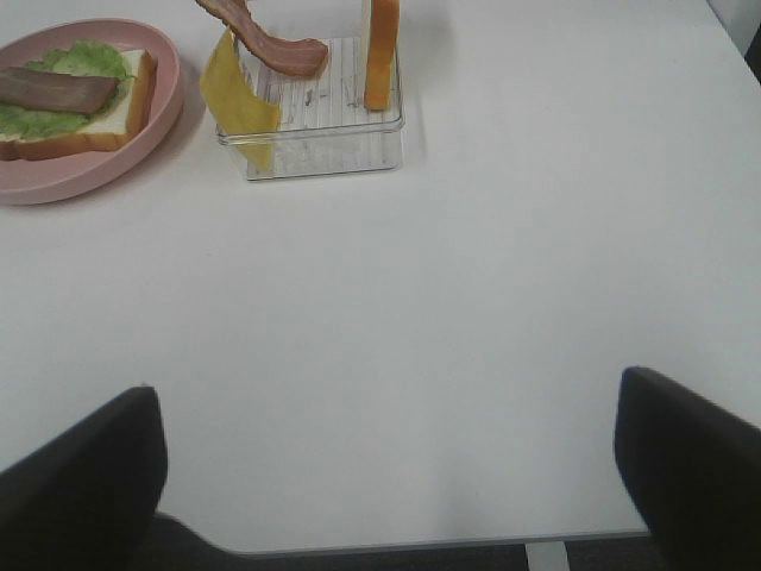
From the camera's perspective on the wrist, up or down to point at the cheese slice @ (376, 46)? Return JSON.
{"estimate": "up"}

Is the pink plate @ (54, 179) less than 680 millimeters away from the gripper tips or not? Return JSON.
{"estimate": true}

Forward gap along the approach axis between gripper tips and the cheese slice @ (376, 46) in millimeters? Roughly is fine. Return JSON.
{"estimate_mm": 364}

What distance along the pointing axis separates the jaws from the sandwich @ (49, 130) in millimeters? Roughly is fine. Return JSON.
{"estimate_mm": 375}

Report the horizontal and vertical correction that brings the gripper in line with the sandwich @ (49, 130). I need it in millimeters. Roughly is fine. Return JSON. Use signs: + is right and up.
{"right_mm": -248, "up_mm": 3}

